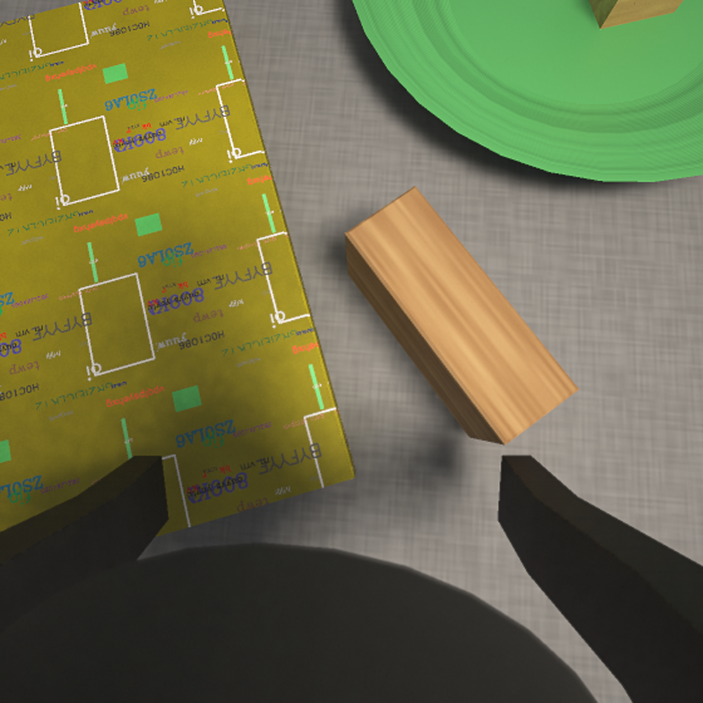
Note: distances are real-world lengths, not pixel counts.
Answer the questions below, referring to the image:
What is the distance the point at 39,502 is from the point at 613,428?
220 millimetres

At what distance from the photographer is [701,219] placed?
17.6cm

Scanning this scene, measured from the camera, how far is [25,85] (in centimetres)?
16.7

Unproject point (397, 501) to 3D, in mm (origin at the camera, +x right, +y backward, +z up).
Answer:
(18, -160, -60)

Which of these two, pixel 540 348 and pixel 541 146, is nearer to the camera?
pixel 540 348

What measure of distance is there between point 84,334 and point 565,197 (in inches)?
8.23

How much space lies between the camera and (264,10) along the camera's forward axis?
0.647 ft

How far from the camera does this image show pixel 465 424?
0.506 feet

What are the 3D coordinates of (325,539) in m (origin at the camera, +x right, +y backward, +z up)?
(-0.010, -0.158, -0.075)

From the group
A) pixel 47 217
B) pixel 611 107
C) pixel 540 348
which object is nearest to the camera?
pixel 540 348

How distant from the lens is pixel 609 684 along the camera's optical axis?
0.485ft

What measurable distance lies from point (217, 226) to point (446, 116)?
10.3cm

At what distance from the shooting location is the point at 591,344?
6.61 inches

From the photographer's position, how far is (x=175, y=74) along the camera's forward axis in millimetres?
167

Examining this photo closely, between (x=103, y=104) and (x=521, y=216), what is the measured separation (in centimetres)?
18.5

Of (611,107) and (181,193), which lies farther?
(611,107)

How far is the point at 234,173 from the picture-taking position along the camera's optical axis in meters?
0.16

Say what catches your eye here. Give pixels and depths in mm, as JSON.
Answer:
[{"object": "book", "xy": [150, 271], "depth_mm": 153}, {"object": "block", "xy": [453, 320], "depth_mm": 127}]
